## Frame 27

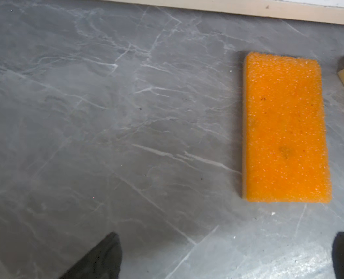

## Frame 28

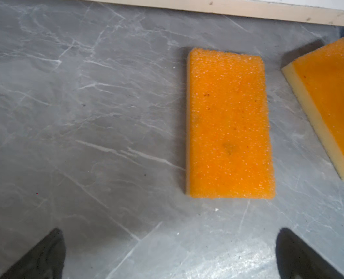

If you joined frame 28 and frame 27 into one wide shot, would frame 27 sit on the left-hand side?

Yes.

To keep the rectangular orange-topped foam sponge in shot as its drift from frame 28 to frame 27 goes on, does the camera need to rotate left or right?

Right.

